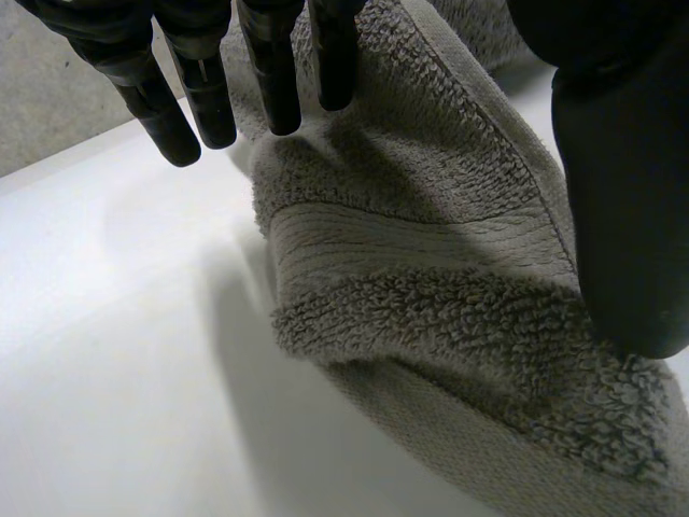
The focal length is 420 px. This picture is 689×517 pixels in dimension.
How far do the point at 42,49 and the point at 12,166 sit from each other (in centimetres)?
17.6

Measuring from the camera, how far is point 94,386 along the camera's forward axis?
0.633ft

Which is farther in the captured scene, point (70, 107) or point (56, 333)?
point (70, 107)

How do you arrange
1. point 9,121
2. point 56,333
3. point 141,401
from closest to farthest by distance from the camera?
point 141,401, point 56,333, point 9,121

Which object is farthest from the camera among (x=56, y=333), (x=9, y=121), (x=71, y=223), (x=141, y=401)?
(x=9, y=121)

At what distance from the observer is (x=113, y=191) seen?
38.0cm

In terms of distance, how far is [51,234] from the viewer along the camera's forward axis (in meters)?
0.338

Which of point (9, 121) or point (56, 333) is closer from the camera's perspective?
point (56, 333)

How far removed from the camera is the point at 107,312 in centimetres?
23.1

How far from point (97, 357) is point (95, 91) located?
569 millimetres

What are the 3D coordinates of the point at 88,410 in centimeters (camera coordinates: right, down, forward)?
(-11.3, 6.6, 18.4)

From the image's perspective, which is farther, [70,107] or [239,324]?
[70,107]

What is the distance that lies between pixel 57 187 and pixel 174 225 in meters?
0.253

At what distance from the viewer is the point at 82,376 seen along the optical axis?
20.0 cm

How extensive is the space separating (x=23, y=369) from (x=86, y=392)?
0.168 feet

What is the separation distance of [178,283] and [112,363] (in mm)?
53

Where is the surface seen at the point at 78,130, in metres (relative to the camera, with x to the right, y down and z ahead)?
(-0.405, -0.199, 0.634)

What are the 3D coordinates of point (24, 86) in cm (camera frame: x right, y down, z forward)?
(-44.9, -24.6, 58.6)

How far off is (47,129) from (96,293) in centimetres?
51.8

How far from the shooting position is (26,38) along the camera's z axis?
56.4cm

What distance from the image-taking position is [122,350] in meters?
0.205

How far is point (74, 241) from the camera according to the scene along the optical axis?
314 millimetres

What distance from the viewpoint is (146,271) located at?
253 mm
